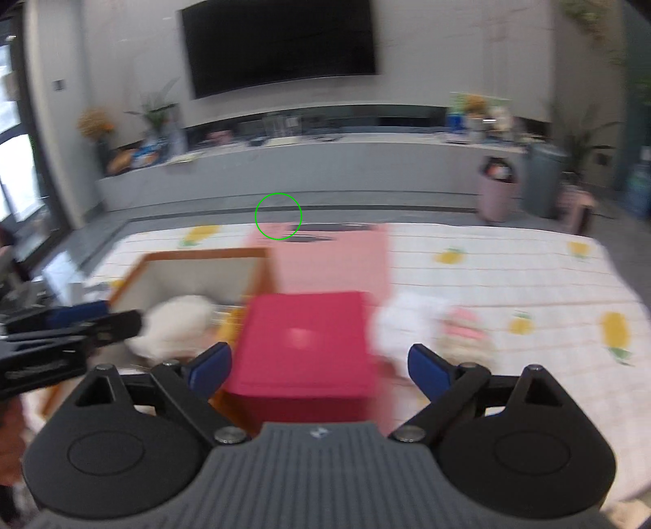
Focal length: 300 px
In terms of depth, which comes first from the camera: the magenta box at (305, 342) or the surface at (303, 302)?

the magenta box at (305, 342)

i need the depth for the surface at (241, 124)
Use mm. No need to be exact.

about 1867 millimeters

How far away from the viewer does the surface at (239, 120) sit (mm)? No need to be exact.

about 1856 millimeters

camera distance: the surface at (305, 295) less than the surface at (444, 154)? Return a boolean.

true

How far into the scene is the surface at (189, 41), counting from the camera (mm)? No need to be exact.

about 1410 millimeters

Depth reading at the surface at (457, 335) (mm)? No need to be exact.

about 320 millimeters

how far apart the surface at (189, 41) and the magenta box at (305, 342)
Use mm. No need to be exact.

about 2116 millimeters

